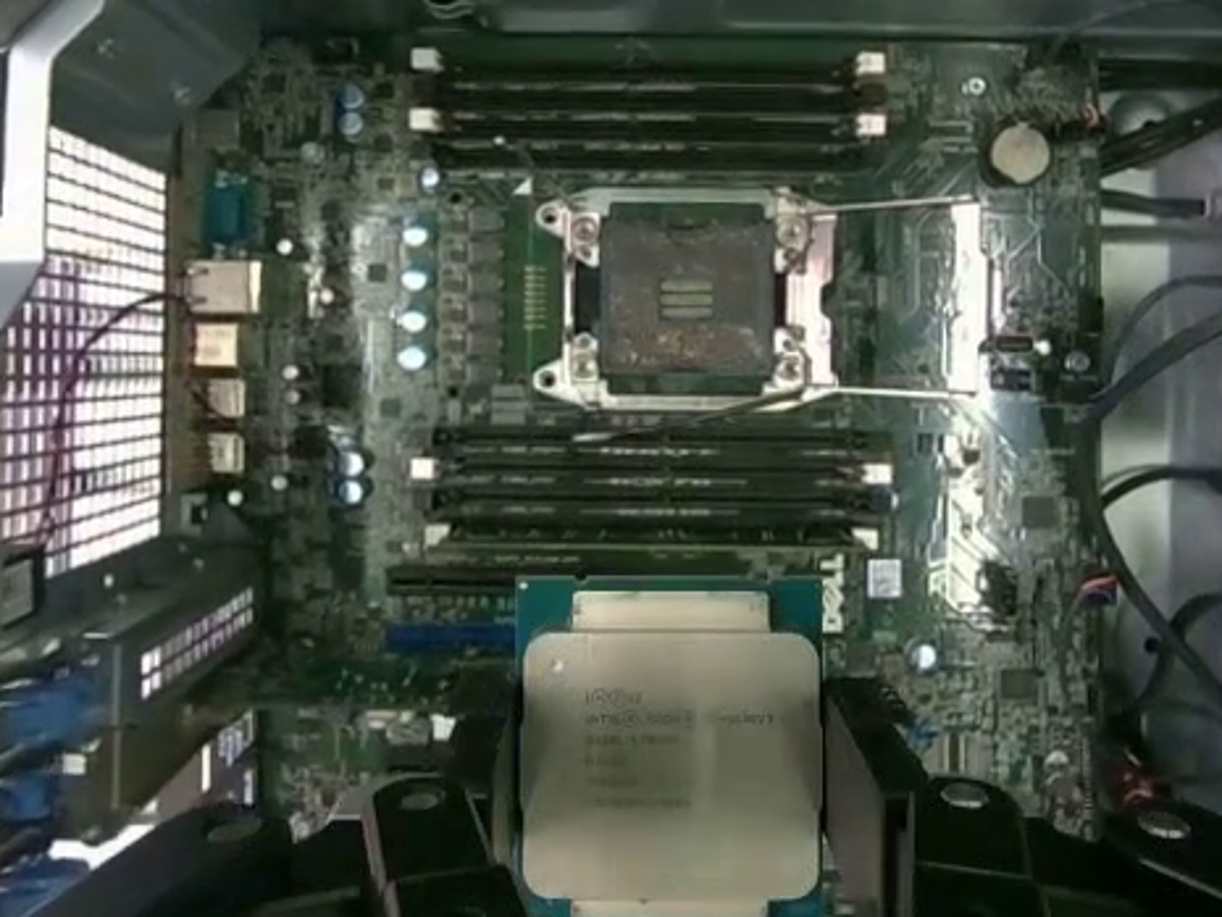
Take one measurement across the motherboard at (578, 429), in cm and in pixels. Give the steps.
Real size ≈ 28.6 cm
Edges: (197, 428), (1043, 431)
Size in the image = √((1043 − 197)² + (431 − 428)²) = 846 px
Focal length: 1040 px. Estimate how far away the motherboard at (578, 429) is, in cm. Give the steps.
Distance = focal length × real size ÷ size in the image = 1040 × 28.6 ÷ 846 = 35.2 cm
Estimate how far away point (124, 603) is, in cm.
27.6
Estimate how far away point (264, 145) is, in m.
0.360
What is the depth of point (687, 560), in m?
0.354
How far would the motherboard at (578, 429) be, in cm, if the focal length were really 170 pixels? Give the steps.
Distance = focal length × real size ÷ size in the image = 170 × 28.6 ÷ 846 = 5.7 cm
